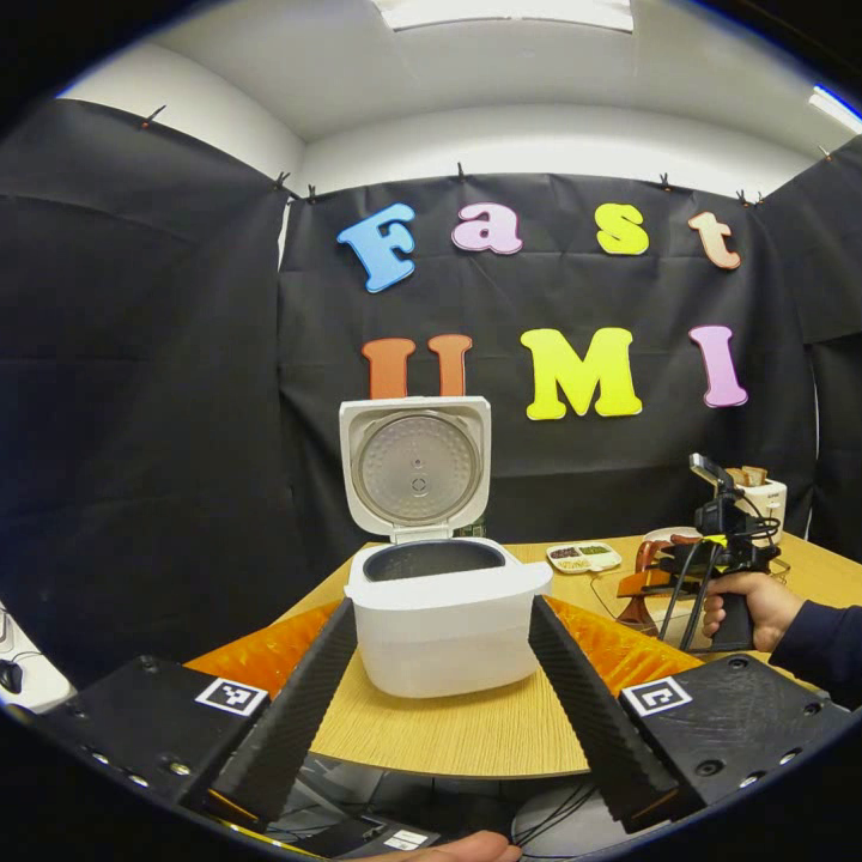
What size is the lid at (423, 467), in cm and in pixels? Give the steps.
Physical size ≈ 21.6 cm
Edge pixels: (344, 474), (488, 463)
Apparent size = sqrt((488 - 344)^2 + (474 - 463)^2) = 144 px
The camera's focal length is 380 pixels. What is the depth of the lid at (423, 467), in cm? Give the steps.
Depth = focal length * physical size / apparent size = 380 * 21.6 / 144 = 57.0 cm
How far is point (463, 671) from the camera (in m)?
0.32
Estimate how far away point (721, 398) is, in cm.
91.2
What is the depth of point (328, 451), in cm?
102.6
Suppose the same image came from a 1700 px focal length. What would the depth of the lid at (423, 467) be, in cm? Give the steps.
Depth = focal length * physical size / apparent size = 1700 * 21.6 / 144 = 255.0 cm
